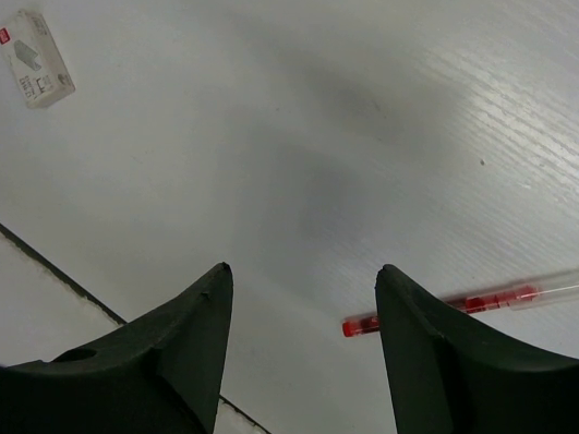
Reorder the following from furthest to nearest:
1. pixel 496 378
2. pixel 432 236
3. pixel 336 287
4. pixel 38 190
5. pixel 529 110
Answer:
pixel 38 190 → pixel 336 287 → pixel 432 236 → pixel 529 110 → pixel 496 378

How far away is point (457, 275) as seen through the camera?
242mm

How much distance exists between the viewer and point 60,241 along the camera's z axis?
33.4cm

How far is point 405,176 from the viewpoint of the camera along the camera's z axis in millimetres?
238

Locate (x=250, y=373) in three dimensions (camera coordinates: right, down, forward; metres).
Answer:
(-0.028, 0.111, 0.307)

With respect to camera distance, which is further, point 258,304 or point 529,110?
point 258,304

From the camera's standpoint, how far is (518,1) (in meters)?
0.20

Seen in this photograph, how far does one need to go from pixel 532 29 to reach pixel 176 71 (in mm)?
201

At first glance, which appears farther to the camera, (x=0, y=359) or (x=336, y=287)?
(x=0, y=359)

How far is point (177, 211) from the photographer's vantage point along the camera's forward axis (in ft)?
0.96

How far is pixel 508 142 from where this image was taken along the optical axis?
216 millimetres

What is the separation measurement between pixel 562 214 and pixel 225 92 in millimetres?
201

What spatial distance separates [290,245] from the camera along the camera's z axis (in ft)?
0.89

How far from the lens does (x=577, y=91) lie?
0.658 feet

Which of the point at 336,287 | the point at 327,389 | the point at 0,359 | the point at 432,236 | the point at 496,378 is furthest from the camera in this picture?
the point at 0,359

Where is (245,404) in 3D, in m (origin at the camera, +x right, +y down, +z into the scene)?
(-0.031, 0.136, 0.315)

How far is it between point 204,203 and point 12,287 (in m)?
0.19

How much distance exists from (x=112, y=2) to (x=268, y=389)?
27.6 cm

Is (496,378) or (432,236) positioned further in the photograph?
(432,236)

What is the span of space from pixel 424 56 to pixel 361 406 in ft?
0.73

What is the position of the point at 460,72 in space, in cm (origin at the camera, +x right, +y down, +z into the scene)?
(8.9, -7.5, 21.6)

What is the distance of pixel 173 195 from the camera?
11.45 inches

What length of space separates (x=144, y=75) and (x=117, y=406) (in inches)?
10.02
